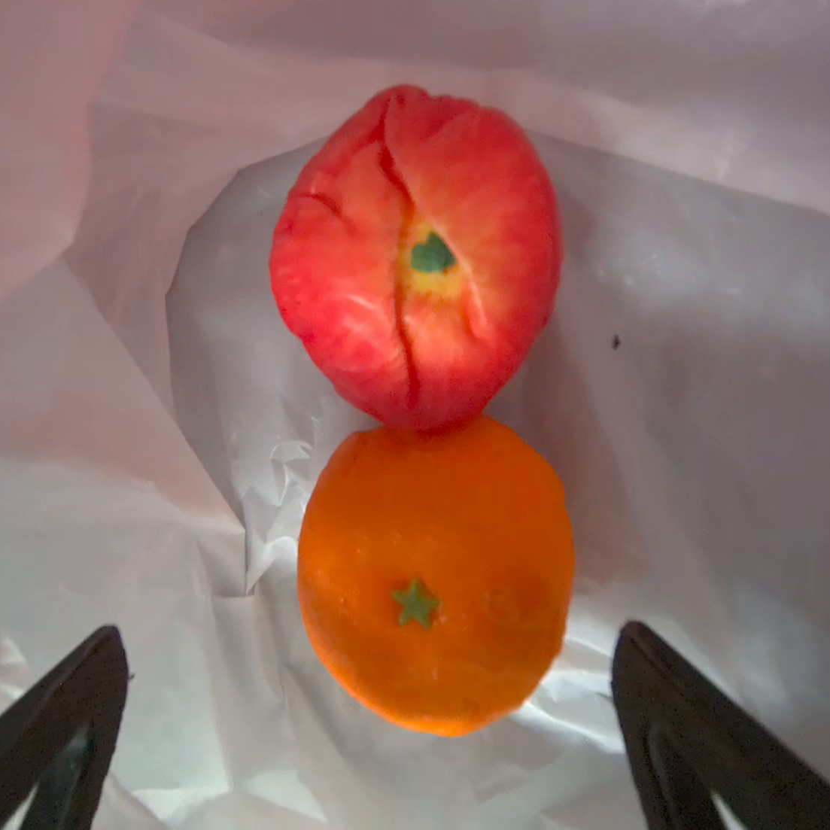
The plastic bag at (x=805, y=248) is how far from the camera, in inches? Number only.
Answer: 5.2
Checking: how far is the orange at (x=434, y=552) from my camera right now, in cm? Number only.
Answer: 10.9
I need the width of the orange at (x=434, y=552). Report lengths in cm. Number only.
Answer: 6.5
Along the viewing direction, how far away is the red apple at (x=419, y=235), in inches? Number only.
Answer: 4.2
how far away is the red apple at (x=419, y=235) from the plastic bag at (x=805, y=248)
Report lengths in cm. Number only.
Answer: 10.8
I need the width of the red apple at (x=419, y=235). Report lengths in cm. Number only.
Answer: 6.4
